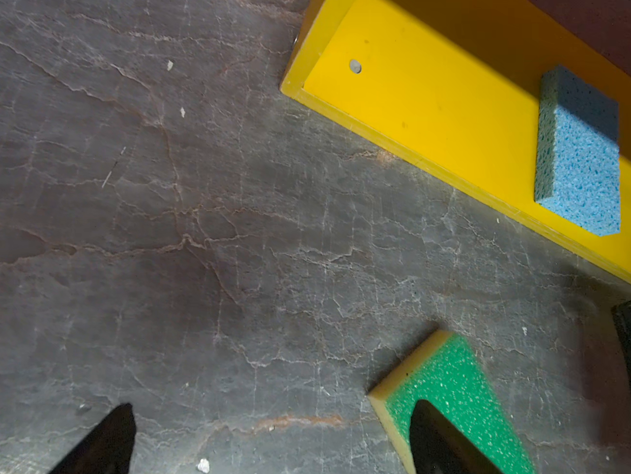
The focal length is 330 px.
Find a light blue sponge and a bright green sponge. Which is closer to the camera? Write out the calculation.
Light blue sponge: at (576, 157), depth ≈ 26.0 cm
Bright green sponge: at (460, 394), depth ≈ 19.6 cm
Depths: 19.6 < 26.0
Answer: bright green sponge
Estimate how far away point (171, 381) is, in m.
0.169
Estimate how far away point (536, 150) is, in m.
0.269
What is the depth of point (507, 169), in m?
0.255
